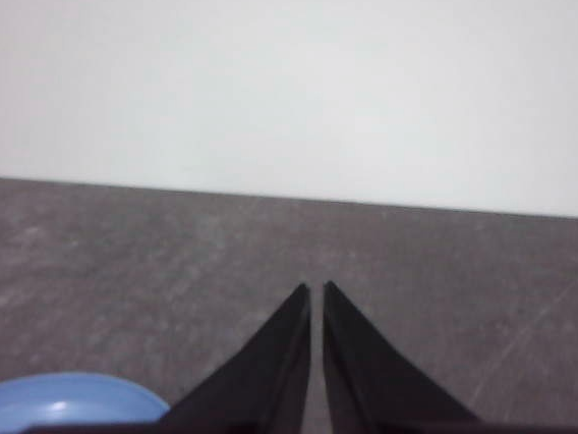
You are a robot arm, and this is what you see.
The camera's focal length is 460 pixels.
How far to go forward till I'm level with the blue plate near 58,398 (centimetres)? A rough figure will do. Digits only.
13
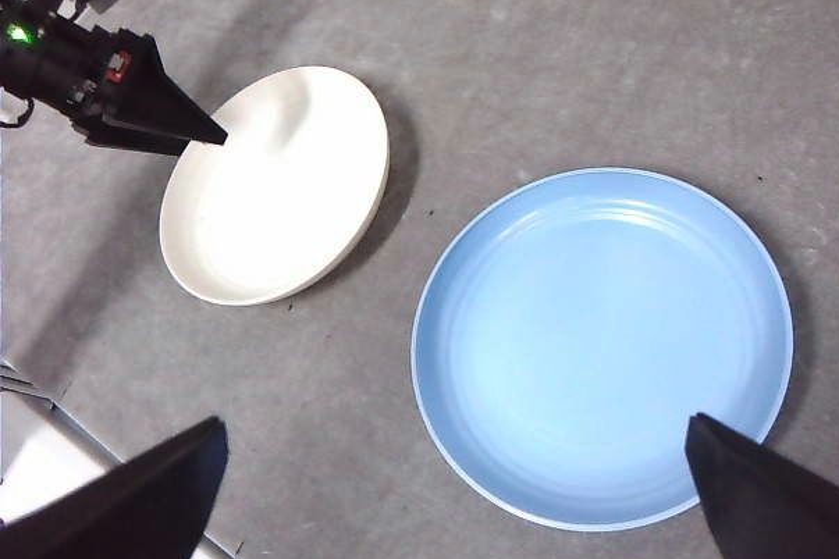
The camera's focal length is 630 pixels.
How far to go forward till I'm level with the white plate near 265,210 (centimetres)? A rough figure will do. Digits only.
37
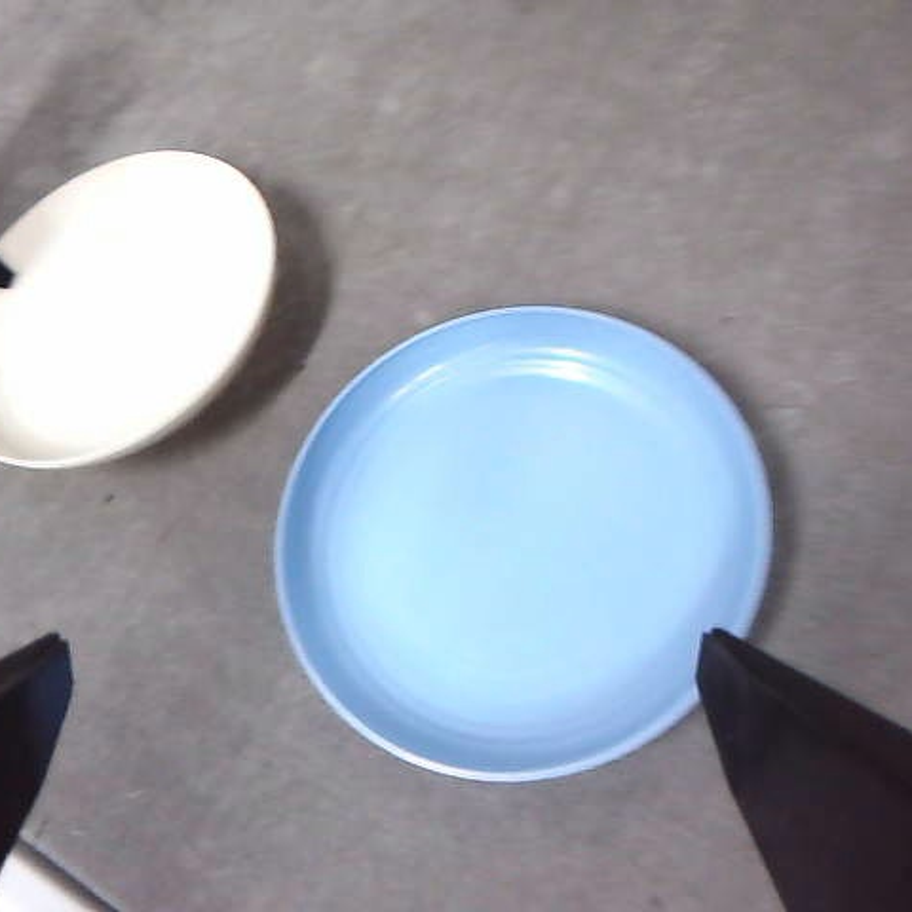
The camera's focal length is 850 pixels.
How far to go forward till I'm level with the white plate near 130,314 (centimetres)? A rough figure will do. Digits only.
38
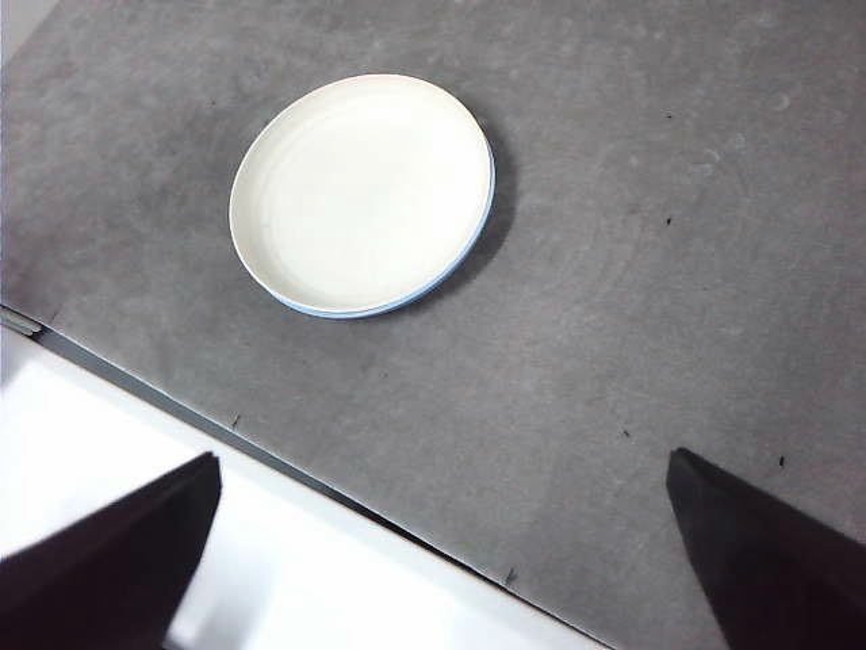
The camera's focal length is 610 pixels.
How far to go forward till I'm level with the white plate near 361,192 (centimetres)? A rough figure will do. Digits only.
38
